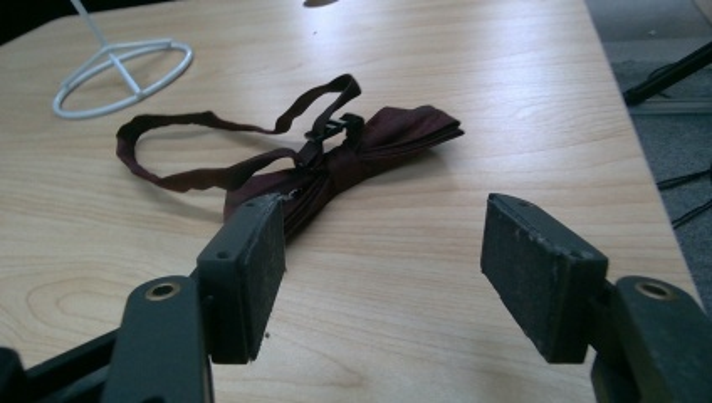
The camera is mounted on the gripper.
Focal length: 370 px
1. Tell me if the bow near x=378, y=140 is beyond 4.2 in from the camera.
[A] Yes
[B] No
A
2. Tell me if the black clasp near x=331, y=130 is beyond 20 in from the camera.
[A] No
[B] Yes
A
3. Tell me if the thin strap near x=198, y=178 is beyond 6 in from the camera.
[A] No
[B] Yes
B
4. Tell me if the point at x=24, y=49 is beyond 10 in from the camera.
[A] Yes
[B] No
A
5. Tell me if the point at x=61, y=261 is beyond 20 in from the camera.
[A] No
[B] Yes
A
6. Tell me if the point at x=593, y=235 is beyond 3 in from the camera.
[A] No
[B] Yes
B
